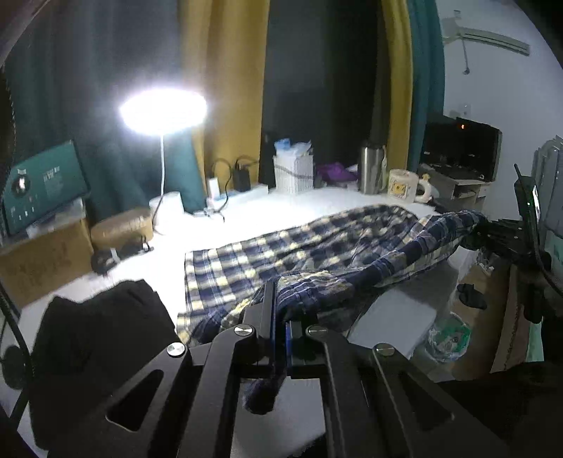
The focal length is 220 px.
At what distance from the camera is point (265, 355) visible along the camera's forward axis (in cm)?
7.3

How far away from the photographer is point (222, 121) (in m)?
0.52

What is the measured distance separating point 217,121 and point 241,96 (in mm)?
94

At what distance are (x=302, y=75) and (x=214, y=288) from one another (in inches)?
29.39

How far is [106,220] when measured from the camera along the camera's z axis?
418mm

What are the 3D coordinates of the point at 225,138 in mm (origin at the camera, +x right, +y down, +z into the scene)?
(-153, -264, 557)

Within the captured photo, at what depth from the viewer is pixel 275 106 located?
642 millimetres

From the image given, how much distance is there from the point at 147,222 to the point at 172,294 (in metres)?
0.22

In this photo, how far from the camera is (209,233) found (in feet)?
1.57

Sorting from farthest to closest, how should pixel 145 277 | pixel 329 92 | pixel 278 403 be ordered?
pixel 329 92 → pixel 145 277 → pixel 278 403

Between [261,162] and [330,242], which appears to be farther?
[261,162]

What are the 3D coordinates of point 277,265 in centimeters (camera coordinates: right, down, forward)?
(-0.4, 5.5, 35.1)

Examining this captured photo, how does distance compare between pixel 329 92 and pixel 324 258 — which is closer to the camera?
pixel 324 258

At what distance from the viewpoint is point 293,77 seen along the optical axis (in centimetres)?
61.5

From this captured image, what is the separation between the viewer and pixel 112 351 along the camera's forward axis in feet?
0.59

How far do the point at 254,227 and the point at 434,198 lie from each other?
0.54 metres

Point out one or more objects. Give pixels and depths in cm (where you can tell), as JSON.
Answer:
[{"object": "white basket", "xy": [294, 172], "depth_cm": 61.8}, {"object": "black garment", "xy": [102, 342]}, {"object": "bright lamp", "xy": [164, 109], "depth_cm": 30.9}, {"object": "white-covered table", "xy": [218, 225], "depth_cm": 50.6}]

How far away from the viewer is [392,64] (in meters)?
0.64
